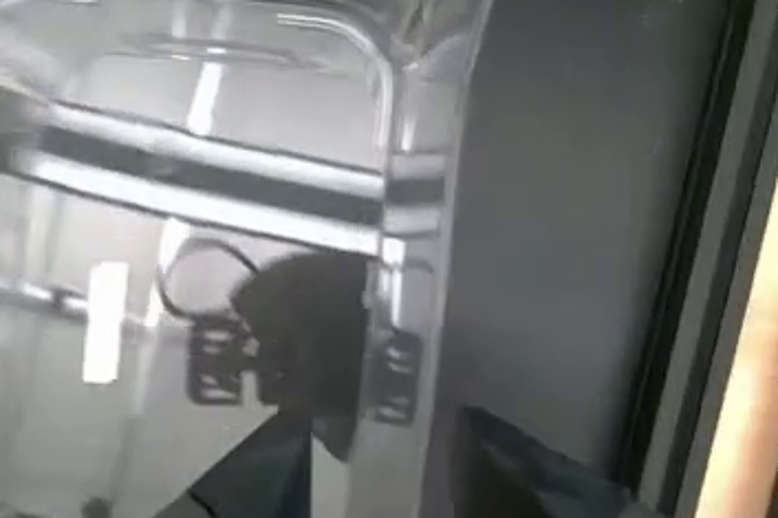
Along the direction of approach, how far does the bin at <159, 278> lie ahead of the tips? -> 12.9cm.
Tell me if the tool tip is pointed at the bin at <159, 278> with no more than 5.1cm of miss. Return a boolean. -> False
